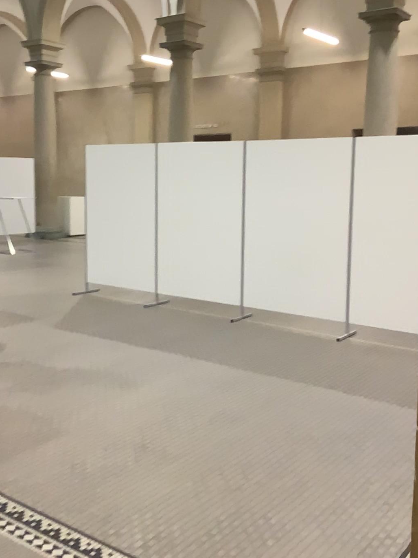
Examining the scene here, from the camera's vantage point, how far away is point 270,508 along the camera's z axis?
3128 mm

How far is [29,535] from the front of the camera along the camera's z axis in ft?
9.36

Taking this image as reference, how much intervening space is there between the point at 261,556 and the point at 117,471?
1.00 m

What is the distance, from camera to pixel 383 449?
3.77 meters

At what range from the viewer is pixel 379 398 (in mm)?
4614

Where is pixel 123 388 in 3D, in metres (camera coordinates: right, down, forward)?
(-0.61, 0.78, 4.70)

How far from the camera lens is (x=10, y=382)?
481cm

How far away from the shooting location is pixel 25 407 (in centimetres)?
435

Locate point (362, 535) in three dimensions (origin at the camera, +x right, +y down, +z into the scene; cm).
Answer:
(66, 110, 289)

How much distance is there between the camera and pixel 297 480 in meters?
3.41

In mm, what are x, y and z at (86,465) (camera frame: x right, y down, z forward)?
(-648, 985, 3521)

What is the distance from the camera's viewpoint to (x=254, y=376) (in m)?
5.03

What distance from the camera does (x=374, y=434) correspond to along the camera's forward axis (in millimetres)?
3985
